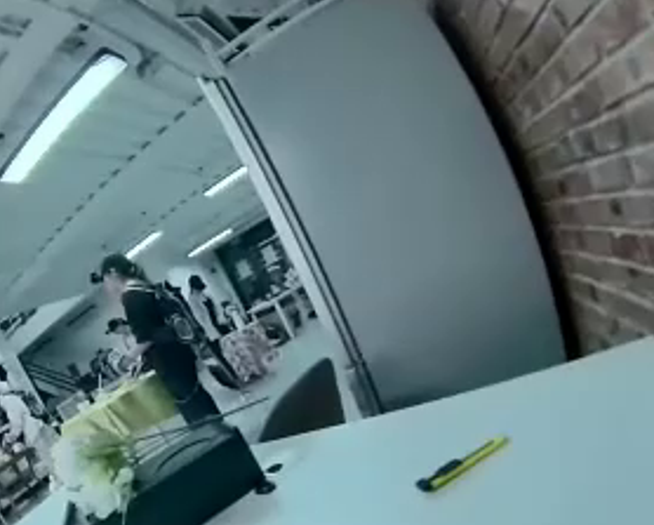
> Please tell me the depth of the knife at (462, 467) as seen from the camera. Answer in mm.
282 millimetres.
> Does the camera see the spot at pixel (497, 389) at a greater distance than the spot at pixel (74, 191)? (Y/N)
N.
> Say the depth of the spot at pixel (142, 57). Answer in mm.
1988 millimetres.
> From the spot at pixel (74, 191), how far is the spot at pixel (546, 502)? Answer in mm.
4271 millimetres.
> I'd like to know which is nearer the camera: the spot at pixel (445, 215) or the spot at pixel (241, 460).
The spot at pixel (241, 460).
